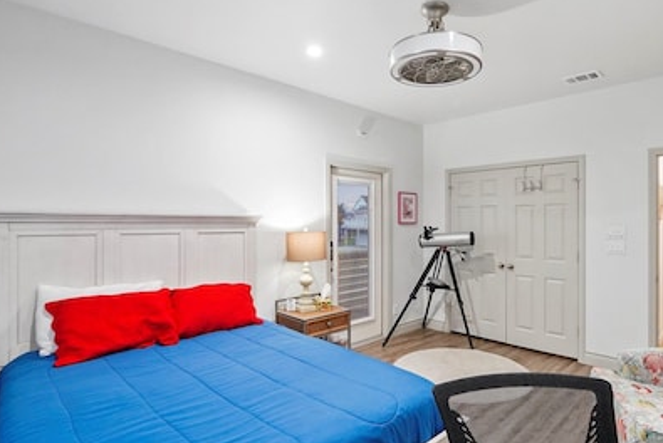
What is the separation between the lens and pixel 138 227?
3081 millimetres

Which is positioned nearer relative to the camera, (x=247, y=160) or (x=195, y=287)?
(x=195, y=287)

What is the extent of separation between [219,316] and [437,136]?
3.51m

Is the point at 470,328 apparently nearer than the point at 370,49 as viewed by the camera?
No

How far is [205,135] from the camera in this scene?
349cm

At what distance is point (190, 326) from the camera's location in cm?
281

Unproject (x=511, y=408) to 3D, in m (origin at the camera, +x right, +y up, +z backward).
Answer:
(0.46, -0.48, -0.97)

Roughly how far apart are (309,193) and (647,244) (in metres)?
3.12

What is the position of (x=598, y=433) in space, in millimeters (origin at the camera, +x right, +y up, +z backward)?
(718, -570, -996)

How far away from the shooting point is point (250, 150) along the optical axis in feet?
12.3

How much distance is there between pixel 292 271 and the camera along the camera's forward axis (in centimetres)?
396

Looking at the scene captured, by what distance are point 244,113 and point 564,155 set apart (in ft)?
10.2

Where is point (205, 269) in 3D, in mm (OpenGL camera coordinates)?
(-949, -384, -3344)

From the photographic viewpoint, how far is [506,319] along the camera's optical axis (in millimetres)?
4430

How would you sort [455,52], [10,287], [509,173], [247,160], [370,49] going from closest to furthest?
[455,52] < [10,287] < [370,49] < [247,160] < [509,173]

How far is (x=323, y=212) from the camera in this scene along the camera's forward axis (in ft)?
13.7

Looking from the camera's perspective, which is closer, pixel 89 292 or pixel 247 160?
pixel 89 292

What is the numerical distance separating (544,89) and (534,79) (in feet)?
1.09

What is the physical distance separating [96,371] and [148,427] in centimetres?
80

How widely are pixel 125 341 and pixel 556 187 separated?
3.97 metres

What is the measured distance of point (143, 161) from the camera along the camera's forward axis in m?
3.20

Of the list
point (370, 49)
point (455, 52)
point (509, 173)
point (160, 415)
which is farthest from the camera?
point (509, 173)

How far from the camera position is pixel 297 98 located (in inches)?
159
